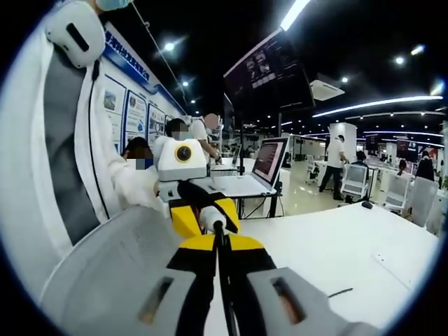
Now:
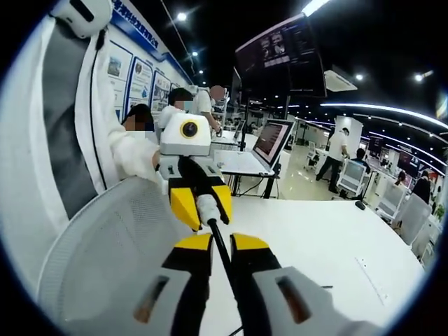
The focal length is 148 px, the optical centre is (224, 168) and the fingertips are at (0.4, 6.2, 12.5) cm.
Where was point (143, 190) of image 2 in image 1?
[146, 218]
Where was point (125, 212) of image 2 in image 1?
[129, 239]
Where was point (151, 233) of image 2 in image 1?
[156, 259]
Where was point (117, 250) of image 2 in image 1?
[122, 275]
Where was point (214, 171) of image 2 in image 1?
[215, 188]
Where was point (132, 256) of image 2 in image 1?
[137, 281]
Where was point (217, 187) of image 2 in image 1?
[220, 200]
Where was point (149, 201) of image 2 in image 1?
[152, 228]
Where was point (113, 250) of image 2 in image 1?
[118, 275]
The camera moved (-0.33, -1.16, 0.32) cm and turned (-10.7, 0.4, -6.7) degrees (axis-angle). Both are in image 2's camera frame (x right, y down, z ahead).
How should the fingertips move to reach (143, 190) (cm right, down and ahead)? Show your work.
In image 1: (146, 218)
Lens distortion: too large to triangulate
Depth ≈ 26.2 cm
Right of the camera ≈ -16.2 cm
Down from the camera ≈ 4.2 cm
From the fingertips = (right, down, depth) - fingertips = (-16.2, 4.2, 26.2) - (0.4, 6.2, 12.5) = (-16.6, -2.0, 13.7) cm
Between the fingers? no
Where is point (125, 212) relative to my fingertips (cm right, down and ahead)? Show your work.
In image 1: (129, 239)
Lens distortion: too large to triangulate
Depth ≈ 20.4 cm
Right of the camera ≈ -16.9 cm
Down from the camera ≈ 7.5 cm
From the fingertips = (right, down, depth) - fingertips = (-16.9, 7.5, 20.4) - (0.4, 6.2, 12.5) = (-17.3, 1.3, 7.9) cm
Between the fingers? no
